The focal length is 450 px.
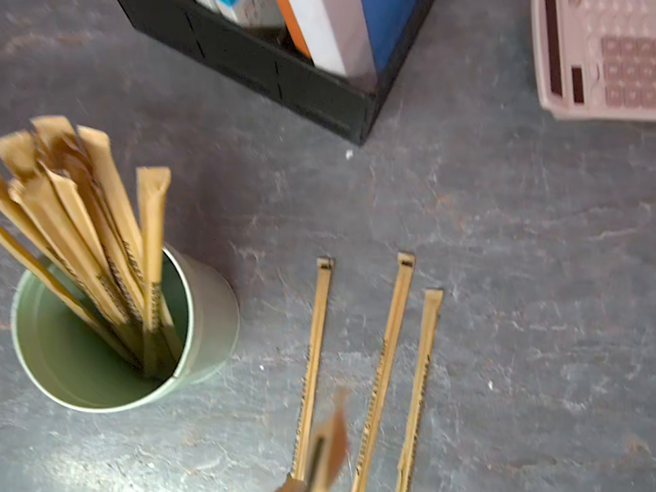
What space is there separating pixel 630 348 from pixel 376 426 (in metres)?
0.236

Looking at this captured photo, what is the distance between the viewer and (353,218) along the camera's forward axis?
429mm

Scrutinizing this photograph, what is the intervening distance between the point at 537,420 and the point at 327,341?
19.5 cm

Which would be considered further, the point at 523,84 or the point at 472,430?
the point at 523,84

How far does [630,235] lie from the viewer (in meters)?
0.432

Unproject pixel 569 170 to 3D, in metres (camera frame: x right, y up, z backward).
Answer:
(0.223, 0.064, -0.441)

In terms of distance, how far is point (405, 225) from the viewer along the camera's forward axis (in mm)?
429

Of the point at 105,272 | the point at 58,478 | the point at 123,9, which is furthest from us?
the point at 123,9

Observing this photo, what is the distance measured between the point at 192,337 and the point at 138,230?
0.211 feet

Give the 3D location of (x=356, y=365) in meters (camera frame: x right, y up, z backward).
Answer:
(0.024, -0.101, -0.406)

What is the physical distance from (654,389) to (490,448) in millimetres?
153

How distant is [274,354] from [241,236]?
0.348 feet

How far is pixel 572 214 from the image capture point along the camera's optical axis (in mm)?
434

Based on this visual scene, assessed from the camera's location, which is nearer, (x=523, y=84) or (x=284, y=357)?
(x=284, y=357)

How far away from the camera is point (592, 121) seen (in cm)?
45.0

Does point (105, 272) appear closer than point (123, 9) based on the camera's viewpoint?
Yes

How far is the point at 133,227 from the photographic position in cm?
24.8

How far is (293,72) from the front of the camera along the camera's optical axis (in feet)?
1.224

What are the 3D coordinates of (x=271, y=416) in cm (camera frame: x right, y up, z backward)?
(-5.1, -14.3, -39.6)

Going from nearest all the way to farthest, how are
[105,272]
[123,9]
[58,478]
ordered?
[105,272] < [58,478] < [123,9]

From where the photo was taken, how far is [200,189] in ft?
1.408

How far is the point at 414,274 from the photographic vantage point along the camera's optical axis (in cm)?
42.1

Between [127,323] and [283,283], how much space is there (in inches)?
5.67
